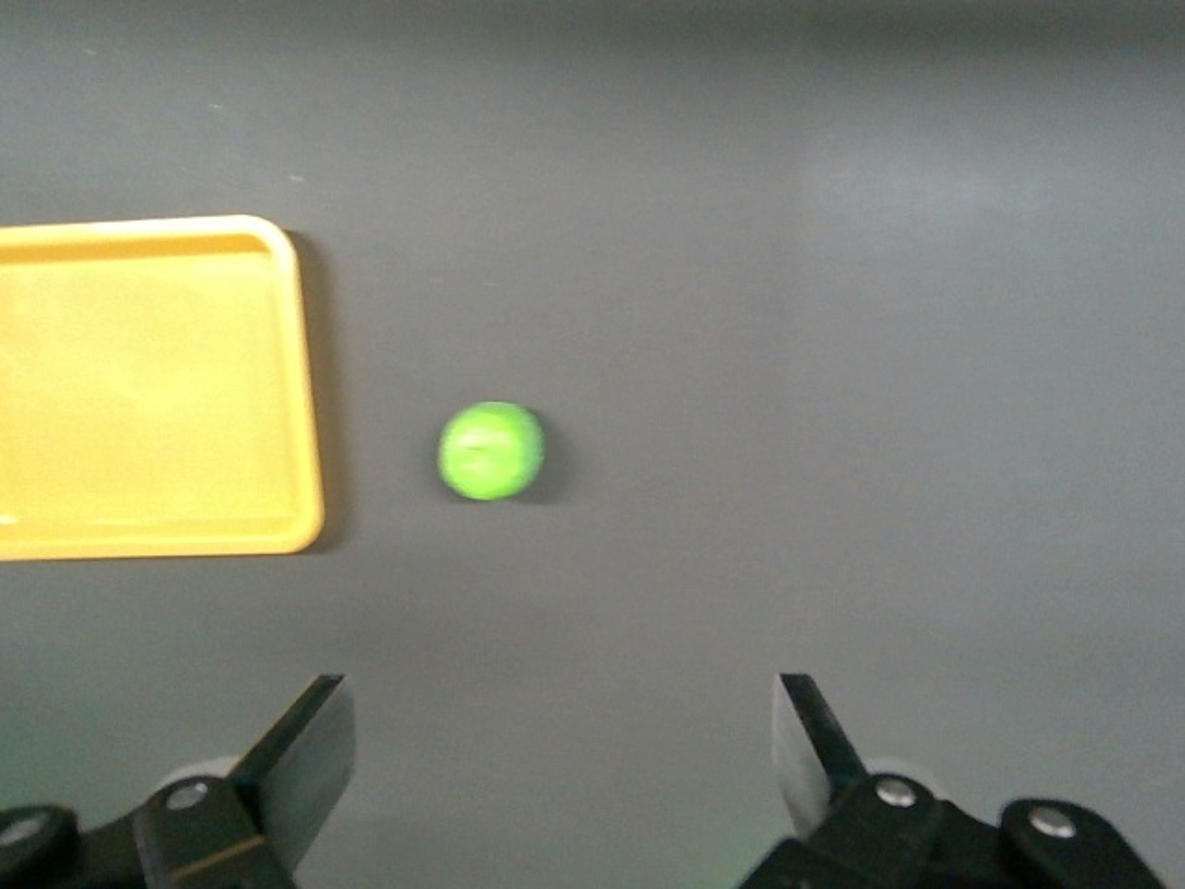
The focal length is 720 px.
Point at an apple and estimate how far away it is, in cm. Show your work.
Location: (491, 450)
Edges: (437, 451), (545, 451)
Span in pixels = 545 - 437 = 108 px
Actual span ≈ 8.2 cm
Distance from the camera = focal length · actual span / span in pixels = 720 · 8.2 / 108 = 54.7 cm
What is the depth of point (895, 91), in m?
0.53
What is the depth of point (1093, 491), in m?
0.57
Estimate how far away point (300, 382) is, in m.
0.56
